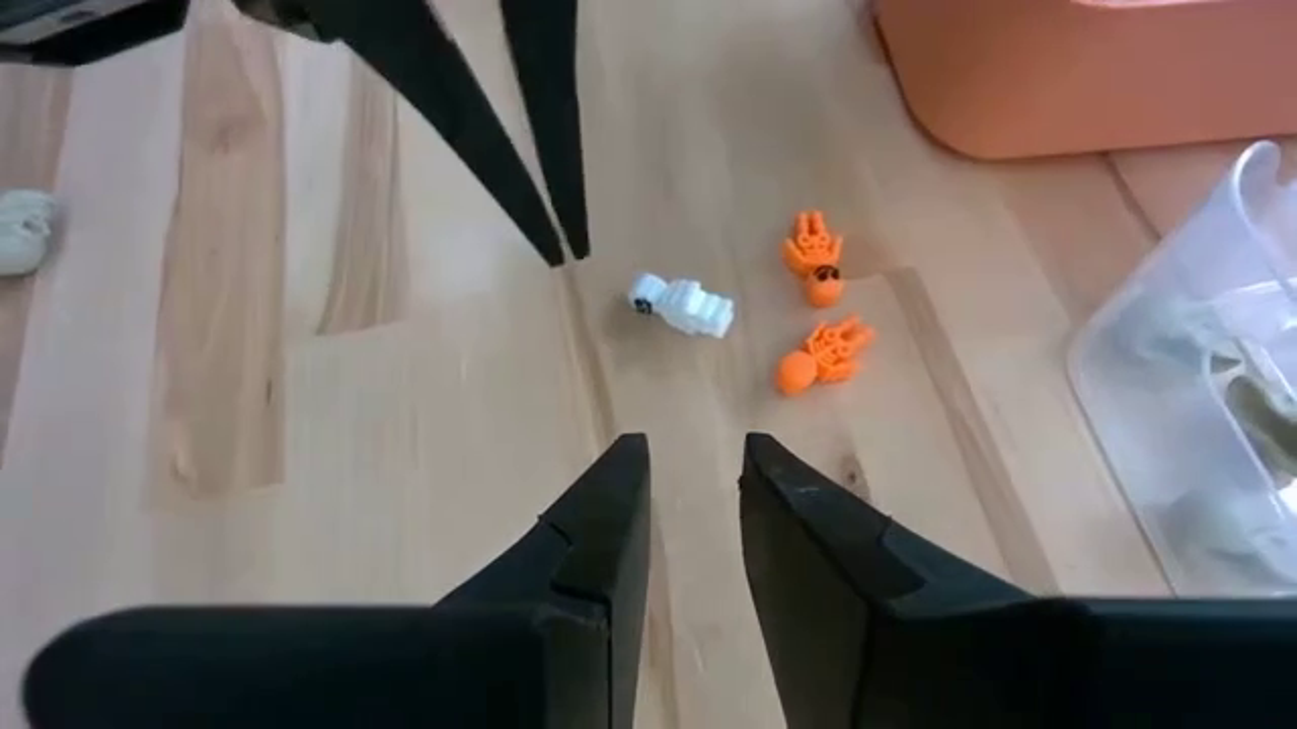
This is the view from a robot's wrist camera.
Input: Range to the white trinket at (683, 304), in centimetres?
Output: 21 cm
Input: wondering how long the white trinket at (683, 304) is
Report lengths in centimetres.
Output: 3 cm
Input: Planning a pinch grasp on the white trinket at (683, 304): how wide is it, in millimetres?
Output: 17 mm
